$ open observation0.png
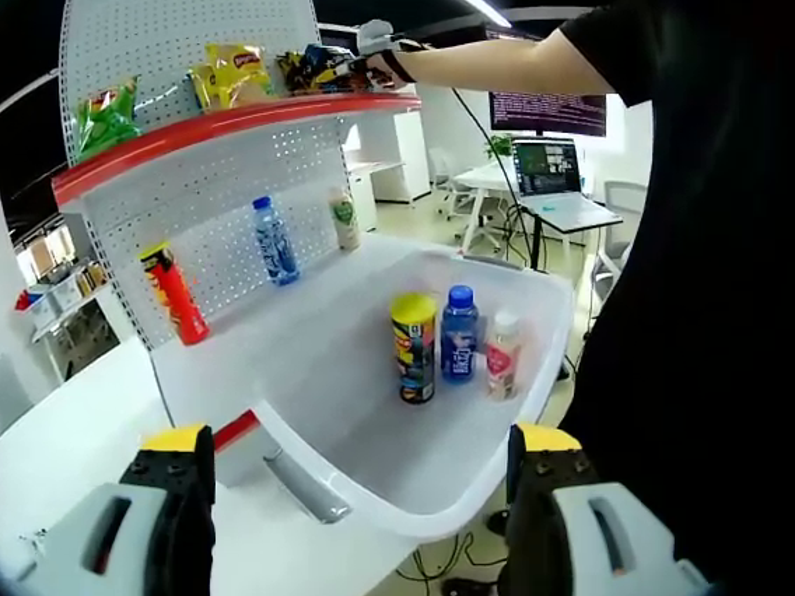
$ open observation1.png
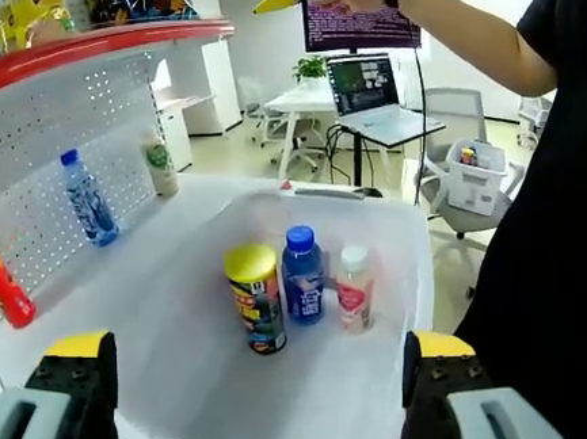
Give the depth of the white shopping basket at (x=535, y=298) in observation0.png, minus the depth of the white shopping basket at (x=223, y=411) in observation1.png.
5.4cm
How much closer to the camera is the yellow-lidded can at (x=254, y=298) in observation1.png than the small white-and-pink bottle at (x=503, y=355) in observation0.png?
5.8cm
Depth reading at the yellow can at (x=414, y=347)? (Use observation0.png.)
43.9cm
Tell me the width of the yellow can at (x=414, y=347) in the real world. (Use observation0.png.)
6.2cm
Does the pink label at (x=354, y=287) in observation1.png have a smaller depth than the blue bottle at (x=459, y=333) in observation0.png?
yes
